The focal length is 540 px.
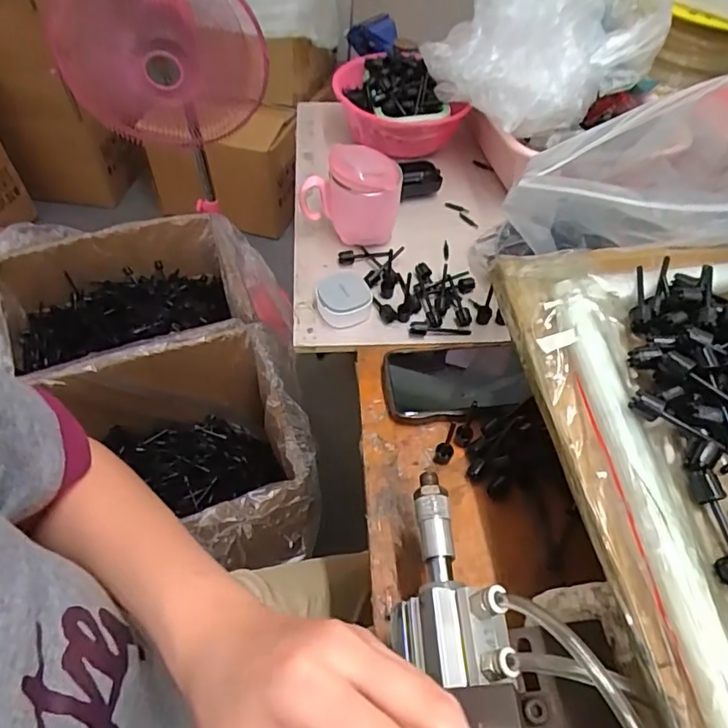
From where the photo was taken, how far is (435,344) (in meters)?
0.551

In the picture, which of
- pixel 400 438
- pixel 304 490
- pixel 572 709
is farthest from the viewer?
pixel 304 490

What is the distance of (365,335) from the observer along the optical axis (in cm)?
56.0

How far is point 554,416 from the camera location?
1.115 feet

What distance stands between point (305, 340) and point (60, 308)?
798 mm

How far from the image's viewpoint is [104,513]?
1.042ft

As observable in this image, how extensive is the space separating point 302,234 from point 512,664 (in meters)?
0.512

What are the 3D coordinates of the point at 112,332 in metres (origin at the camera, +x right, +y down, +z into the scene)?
(-0.495, -0.061, 1.068)

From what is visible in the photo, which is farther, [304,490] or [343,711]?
[304,490]

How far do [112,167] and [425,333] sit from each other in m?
1.665

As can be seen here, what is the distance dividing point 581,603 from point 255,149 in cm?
140.3

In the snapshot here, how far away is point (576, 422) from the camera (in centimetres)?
33.4

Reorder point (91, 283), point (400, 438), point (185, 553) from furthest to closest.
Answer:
1. point (91, 283)
2. point (400, 438)
3. point (185, 553)

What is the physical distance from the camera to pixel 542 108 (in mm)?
587

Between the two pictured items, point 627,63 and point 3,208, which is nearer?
point 627,63

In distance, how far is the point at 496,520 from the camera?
0.443 m

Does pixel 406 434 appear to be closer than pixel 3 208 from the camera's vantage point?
Yes

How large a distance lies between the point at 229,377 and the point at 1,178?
1.262 meters

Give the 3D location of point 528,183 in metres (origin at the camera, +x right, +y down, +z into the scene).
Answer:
(0.105, -0.115, 0.345)

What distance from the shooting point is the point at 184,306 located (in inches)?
42.15

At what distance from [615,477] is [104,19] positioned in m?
1.058

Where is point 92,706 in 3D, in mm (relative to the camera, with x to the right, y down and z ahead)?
(-114, 144, 227)

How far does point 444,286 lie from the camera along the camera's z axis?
0.591 meters
